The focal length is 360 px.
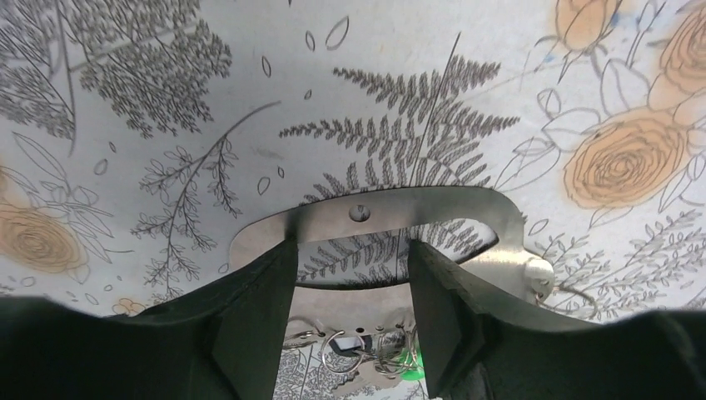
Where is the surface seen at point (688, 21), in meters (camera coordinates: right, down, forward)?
(0.092, -0.050, 0.098)

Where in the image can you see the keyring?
[375, 209]

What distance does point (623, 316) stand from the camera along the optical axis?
0.578 feet

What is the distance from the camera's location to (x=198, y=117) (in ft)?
0.387

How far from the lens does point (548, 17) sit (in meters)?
0.098

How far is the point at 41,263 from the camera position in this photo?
0.162 metres

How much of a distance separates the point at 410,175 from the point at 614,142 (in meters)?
0.069

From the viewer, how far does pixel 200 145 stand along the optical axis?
4.89 inches

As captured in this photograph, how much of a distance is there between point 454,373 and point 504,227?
0.077m

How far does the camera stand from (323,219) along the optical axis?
14.3cm

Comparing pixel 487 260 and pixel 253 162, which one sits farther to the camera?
pixel 487 260

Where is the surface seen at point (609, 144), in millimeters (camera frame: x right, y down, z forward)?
(87, -20, 121)

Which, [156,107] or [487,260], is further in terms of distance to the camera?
[487,260]

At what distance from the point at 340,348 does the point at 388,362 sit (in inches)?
1.20

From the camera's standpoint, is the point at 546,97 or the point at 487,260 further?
the point at 487,260

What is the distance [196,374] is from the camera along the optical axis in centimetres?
6.3

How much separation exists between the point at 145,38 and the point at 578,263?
0.600 feet

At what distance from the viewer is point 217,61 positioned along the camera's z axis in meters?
0.107
